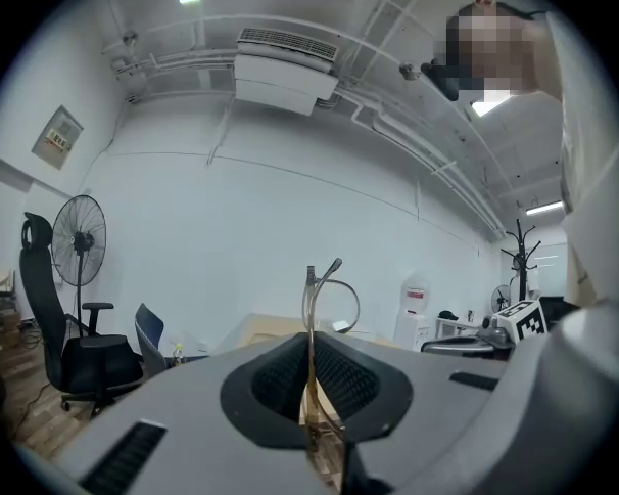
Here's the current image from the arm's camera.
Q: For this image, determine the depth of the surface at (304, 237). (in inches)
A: approx. 54.1 in
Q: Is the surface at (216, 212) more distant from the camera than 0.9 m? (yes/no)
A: yes
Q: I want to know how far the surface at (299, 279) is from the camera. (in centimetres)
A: approx. 130.9 cm
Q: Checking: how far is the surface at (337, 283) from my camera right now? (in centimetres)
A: approx. 139.7 cm
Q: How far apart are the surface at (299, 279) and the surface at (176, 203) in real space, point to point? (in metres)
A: approx. 1.313 m
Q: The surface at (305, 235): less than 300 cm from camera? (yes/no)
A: yes
